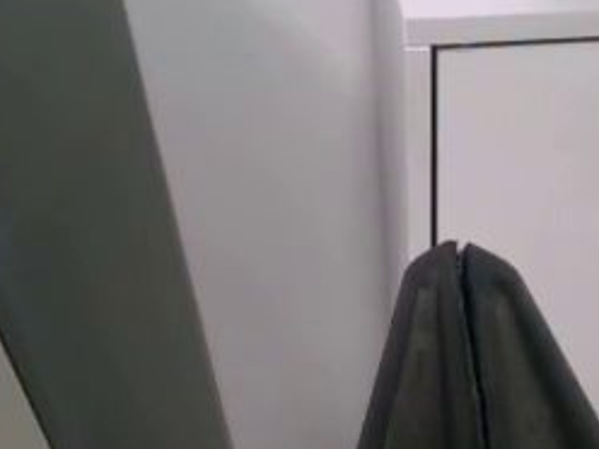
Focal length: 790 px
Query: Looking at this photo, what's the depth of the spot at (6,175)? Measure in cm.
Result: The camera is 36.0cm from the spot at (6,175).
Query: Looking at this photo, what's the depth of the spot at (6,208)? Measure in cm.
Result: The camera is 36.0cm from the spot at (6,208).
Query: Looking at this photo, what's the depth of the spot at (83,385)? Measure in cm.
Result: The camera is 43.0cm from the spot at (83,385).
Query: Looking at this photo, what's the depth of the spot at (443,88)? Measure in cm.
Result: The camera is 29.2cm from the spot at (443,88).
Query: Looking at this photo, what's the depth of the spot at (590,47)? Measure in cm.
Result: The camera is 28.2cm from the spot at (590,47).
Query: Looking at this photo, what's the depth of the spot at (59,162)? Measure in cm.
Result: The camera is 42.0cm from the spot at (59,162).
